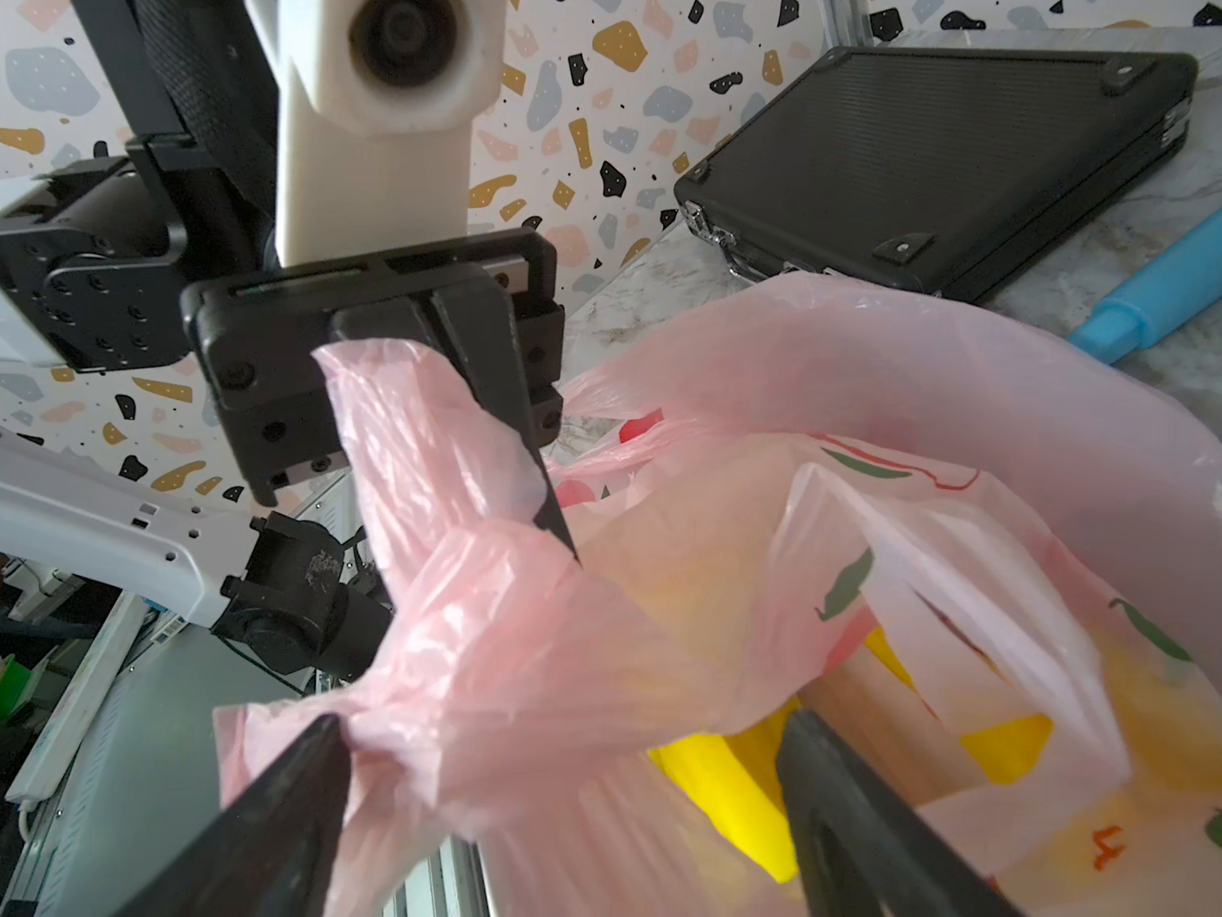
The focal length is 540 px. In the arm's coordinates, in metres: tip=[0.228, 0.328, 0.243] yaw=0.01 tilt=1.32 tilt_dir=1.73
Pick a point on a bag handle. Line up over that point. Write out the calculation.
Bag handle: pixel (409, 432)
Going straight down, the gripper lands at: (813, 903)
Error right in the image ≈ -0.013 m
Error up in the image ≈ 0.043 m
Image right, in the arm's axes = (cos(yaw), sin(yaw)) = (cos(0.01), sin(0.01)) = (1.000, 0.010)
Image up, in the arm's axes = (-sin(yaw), cos(yaw)) = (-0.010, 1.000)
Move = error right * image right + error up * image up = -0.013 * (1.000, 0.010) + 0.043 * (-0.010, 1.000) = (-0.013, 0.043) m
New position = tip + move = (0.228, 0.328) + (-0.013, 0.043) = (0.215, 0.371) m
Length of the move = sqrt((-0.013)^2 + 0.043^2) = 0.045 m
Lined up before moving (within 0.02 m)? 0.045 >= 0.02, so no
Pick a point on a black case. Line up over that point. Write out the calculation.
Black case: pixel (933, 147)
Going straight down, the gripper lands at: (813, 903)
Error right in the image ≈ 0.209 m
Error up in the image ≈ 0.365 m
Image right, in the arm's axes = (cos(yaw), sin(yaw)) = (cos(0.01), sin(0.01)) = (1.000, 0.010)
Image up, in the arm's axes = (-sin(yaw), cos(yaw)) = (-0.010, 1.000)
Move = error right * image right + error up * image up = 0.209 * (1.000, 0.010) + 0.365 * (-0.010, 1.000) = (0.205, 0.367) m
New position = tip + move = (0.228, 0.328) + (0.205, 0.367) = (0.433, 0.695) m
Length of the move = sqrt(0.205^2 + 0.367^2) = 0.420 m
Lined up before moving (within 0.02 m)? 0.420 >= 0.02, so no
